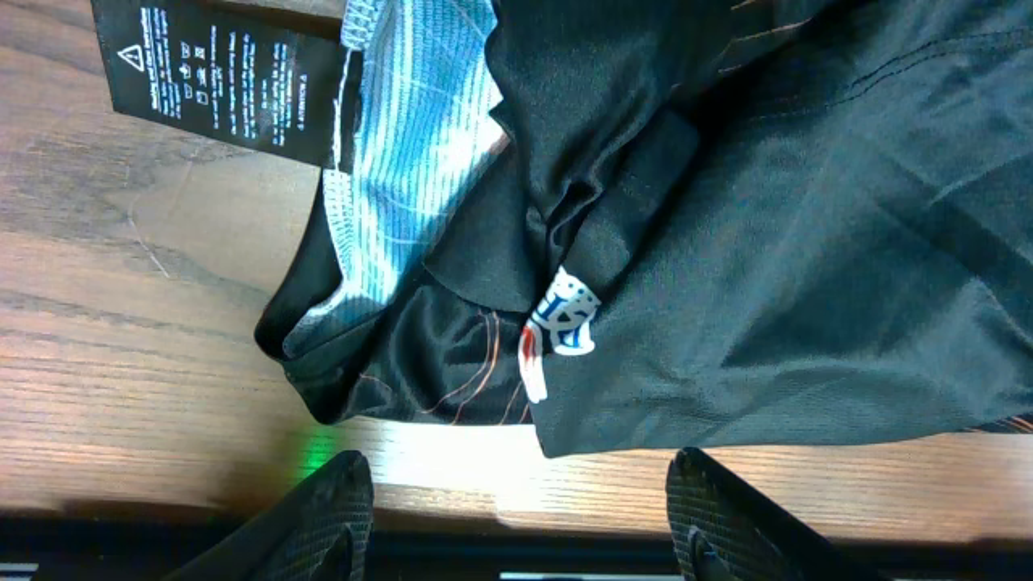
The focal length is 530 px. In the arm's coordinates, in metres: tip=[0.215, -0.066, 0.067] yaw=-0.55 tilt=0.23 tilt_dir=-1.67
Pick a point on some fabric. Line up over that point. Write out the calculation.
Fabric: pixel (744, 176)
Going straight down, the gripper lands at: (494, 260)
Gap right in the image ≈ 0.067 m
Gap up in the image ≈ 0.025 m
Image right, in the arm's axes = (cos(yaw), sin(yaw)) = (cos(-0.55), sin(-0.55)) = (0.853, -0.523)
Image up, in the arm's axes = (-sin(yaw), cos(yaw)) = (0.523, 0.853)
Move = gap right × image right + gap up × image up = 0.067 × (0.853, -0.523) + 0.025 × (0.523, 0.853) = (0.070, -0.014) m
Target = tip + move = (0.215, -0.066) + (0.070, -0.014) = (0.285, -0.080) m
Length of the move = √(0.070² + (-0.014)²) = 0.071 m
Lined up before the move (within 0.02 m)? 0.071 ≥ 0.02, so no
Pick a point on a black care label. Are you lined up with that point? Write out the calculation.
Black care label: pixel (220, 75)
Going straight down, the gripper lands at: (494, 260)
Gap right in the image ≈ -0.063 m
Gap up in the image ≈ 0.049 m
Image right, in the arm's axes = (cos(yaw), sin(yaw)) = (cos(-0.55), sin(-0.55)) = (0.853, -0.523)
Image up, in the arm's axes = (-sin(yaw), cos(yaw)) = (0.523, 0.853)
Move = gap right × image right + gap up × image up = -0.063 × (0.853, -0.523) + 0.049 × (0.523, 0.853) = (-0.028, 0.075) m
Target = tip + move = (0.215, -0.066) + (-0.028, 0.075) = (0.187, 0.009) m
Length of the move = √((-0.028)² + 0.075²) = 0.080 m
Lined up (within 0.02 m)? 0.080 ≥ 0.02, so no
